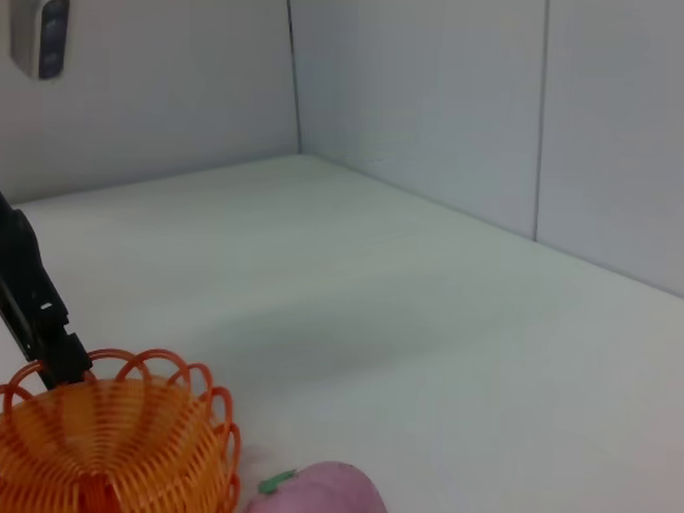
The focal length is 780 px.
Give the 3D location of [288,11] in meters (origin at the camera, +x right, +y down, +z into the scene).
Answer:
(-0.058, -0.268, 0.873)

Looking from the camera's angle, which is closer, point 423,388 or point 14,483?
point 14,483

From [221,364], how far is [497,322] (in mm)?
175

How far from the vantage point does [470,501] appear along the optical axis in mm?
342

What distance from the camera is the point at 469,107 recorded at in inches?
25.68

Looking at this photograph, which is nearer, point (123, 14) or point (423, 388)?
point (423, 388)

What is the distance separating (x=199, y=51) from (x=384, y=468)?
0.590m

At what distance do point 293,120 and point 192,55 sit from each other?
0.454ft

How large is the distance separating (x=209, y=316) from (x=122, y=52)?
0.386 m

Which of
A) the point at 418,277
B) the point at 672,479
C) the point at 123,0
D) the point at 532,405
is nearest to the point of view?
the point at 672,479

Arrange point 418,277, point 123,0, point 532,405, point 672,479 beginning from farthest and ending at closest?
point 123,0 > point 418,277 > point 532,405 > point 672,479

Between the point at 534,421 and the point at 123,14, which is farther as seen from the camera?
the point at 123,14

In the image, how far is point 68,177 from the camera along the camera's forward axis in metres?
0.808

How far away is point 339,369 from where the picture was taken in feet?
1.485

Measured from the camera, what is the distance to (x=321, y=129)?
878 millimetres

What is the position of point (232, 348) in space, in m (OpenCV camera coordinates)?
(-0.067, 0.057, 0.485)

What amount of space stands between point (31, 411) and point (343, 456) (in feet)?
0.497

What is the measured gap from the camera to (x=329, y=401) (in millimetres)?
422

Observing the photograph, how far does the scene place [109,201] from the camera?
0.788 m

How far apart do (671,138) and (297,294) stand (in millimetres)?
263

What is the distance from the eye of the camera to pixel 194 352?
484 mm

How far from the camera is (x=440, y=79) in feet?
2.219

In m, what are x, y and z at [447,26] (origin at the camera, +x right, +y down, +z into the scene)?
(0.086, -0.188, 0.653)
